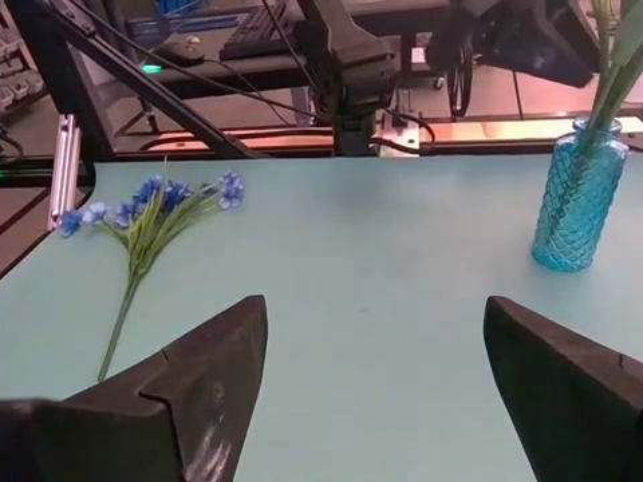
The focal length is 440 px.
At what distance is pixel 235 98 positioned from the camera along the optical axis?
2.834 ft

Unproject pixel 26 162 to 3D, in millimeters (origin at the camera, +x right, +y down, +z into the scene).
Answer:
(-462, -123, 692)

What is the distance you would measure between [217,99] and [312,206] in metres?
0.467

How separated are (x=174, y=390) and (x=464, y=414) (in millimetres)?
281

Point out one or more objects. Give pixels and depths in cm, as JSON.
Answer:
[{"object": "vase", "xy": [576, 201], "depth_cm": 35.8}]

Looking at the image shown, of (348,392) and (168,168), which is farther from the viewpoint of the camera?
(168,168)

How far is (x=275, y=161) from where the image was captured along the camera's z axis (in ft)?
1.954

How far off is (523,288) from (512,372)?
0.320 meters

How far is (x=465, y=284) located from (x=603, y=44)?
0.211 m

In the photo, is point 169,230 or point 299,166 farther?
point 299,166

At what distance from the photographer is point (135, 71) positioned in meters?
0.536

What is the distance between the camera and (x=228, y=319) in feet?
0.294

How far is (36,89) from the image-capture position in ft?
12.088

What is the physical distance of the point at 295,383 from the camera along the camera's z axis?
0.332m

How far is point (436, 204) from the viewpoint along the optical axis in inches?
19.24

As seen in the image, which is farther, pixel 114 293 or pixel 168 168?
pixel 168 168

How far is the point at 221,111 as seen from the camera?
0.853m

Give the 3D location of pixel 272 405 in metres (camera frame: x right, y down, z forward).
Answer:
(-0.036, 0.121, 0.320)
